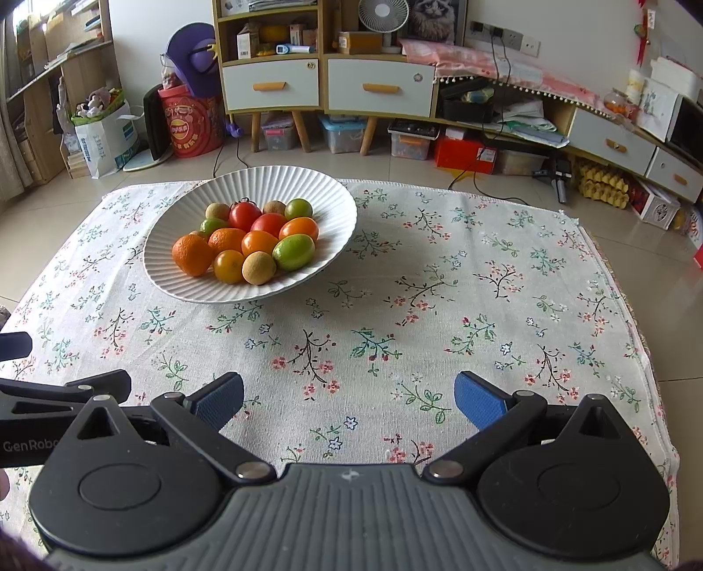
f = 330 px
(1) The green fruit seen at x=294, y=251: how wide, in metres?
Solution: 0.033 m wide.
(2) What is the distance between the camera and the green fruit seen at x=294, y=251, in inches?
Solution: Approximately 9.8 in.
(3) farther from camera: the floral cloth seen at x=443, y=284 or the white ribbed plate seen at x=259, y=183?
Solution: The farther one is the white ribbed plate.
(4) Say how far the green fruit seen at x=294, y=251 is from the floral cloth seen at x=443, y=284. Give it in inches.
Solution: approx 5.6 in
